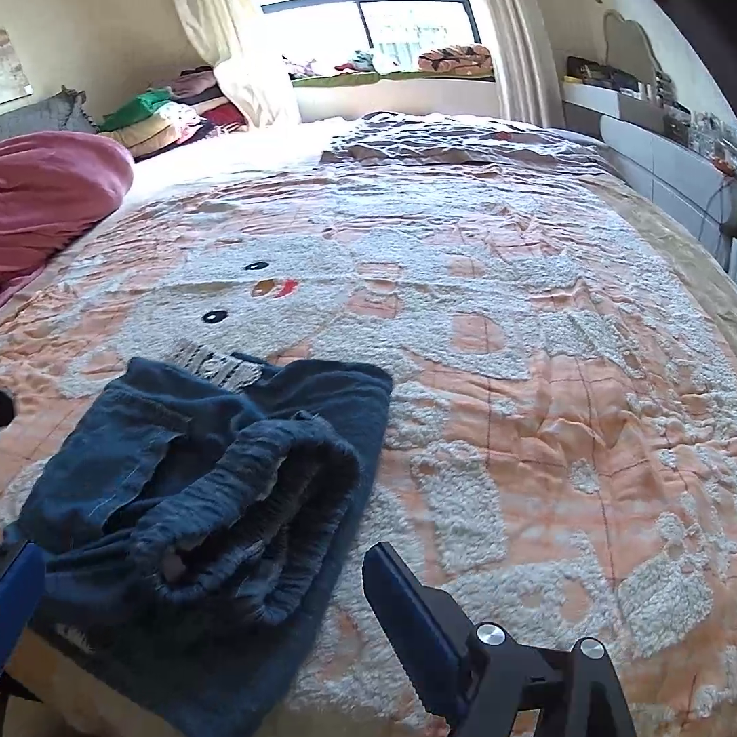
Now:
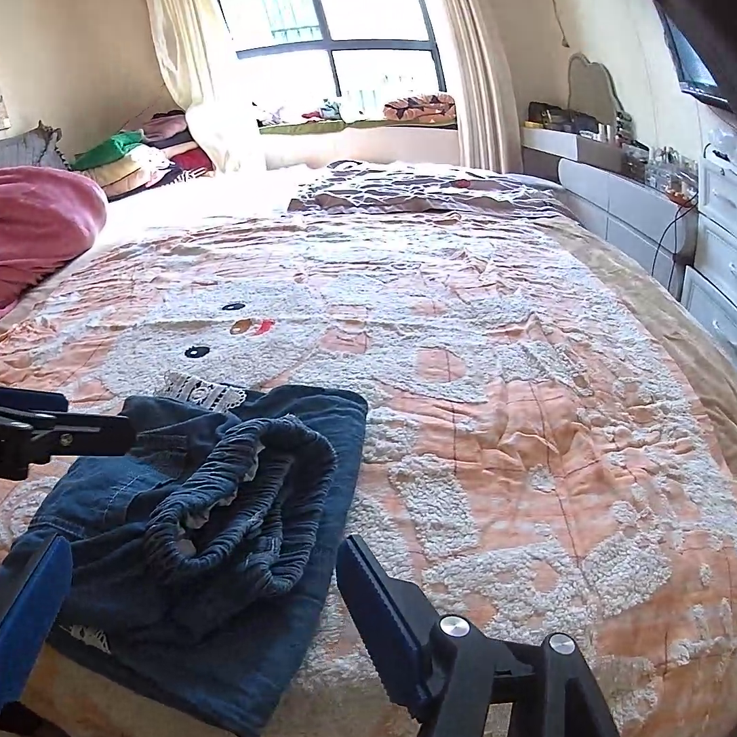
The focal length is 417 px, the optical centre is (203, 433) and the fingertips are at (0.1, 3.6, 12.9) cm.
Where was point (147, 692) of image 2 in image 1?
[130, 699]
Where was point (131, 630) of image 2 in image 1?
[115, 635]
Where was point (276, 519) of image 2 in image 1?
[281, 539]
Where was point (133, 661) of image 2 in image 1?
[117, 667]
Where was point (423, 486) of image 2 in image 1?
[449, 480]
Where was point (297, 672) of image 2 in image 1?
[284, 692]
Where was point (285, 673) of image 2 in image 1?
[270, 694]
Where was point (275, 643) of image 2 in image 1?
[262, 664]
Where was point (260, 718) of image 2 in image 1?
out of view
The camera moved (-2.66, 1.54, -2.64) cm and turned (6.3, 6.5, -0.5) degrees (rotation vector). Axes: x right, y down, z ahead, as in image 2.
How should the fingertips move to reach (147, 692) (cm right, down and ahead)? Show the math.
Match in image 1: (130, 699)
Lens distortion: too large to triangulate
Depth ≈ 17.1 cm
Right of the camera ≈ -2.7 cm
Down from the camera ≈ 12.5 cm
Offset = (right, down, depth) - fingertips = (-2.7, 12.5, 17.1) - (0.1, 3.6, 12.9) = (-2.8, 8.9, 4.2) cm
Between the fingers? no
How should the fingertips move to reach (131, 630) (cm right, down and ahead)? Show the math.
Match in image 1: (115, 635)
Lens distortion: large, but it mostly cancels out here
With the camera's turn undone = (115, 635) rotated by (-6.3, -6.5, 0.5) degrees = (54, 702)
Disparity in x = 54 - 131 = -77 px
Pixels from centre = 54 - 203 = -149 px
Depth = (focal length · move right - pixels from centre · move ahead) / disparity = (417 · (-2.66) - (-149) · (-2.64)) / (-77) = (-1109.22 - 393.36) / (-77) = -1502.58 / (-77) = 19.5 cm
Right of the camera ≈ -3.7 cm
Down from the camera ≈ 10.2 cm
Offset = (right, down, depth) - fingertips = (-3.7, 10.2, 19.5) - (0.1, 3.6, 12.9) = (-3.8, 6.6, 6.6) cm
Between the fingers? no
